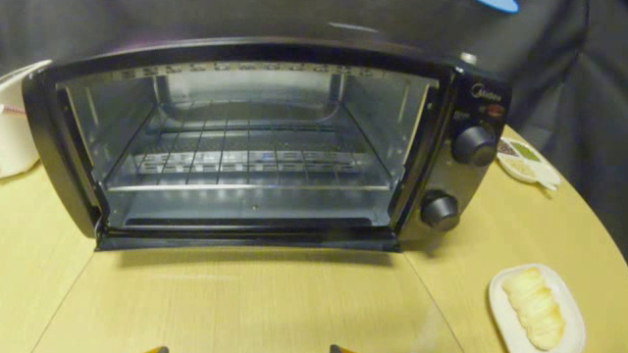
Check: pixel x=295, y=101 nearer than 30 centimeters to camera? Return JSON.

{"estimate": false}

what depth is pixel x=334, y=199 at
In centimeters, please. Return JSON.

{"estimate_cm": 30.0}

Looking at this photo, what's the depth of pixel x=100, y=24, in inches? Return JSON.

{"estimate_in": 20.9}

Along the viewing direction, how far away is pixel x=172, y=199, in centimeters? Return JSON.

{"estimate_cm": 26.7}

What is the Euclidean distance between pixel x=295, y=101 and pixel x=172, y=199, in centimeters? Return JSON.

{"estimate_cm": 24.6}

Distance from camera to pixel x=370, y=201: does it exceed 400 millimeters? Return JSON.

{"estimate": false}

